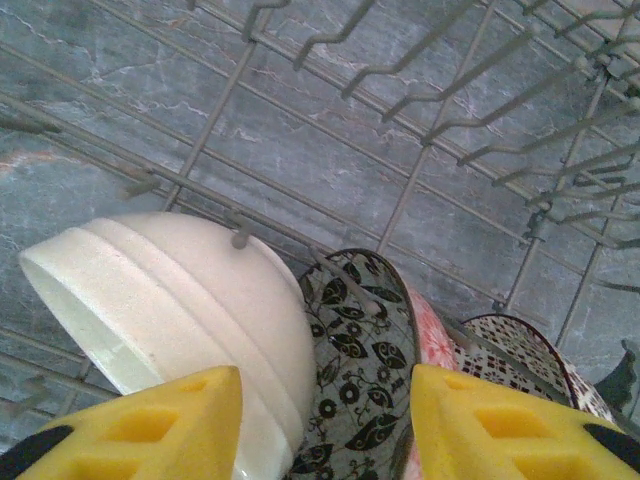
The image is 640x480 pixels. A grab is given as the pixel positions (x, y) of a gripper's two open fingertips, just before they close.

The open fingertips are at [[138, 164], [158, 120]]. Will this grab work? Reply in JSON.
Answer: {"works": false, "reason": "blocked"}

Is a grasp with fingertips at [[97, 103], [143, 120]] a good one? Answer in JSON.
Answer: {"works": false, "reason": "too_narrow"}

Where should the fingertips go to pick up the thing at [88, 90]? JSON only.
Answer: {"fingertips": [[104, 132], [128, 89]]}

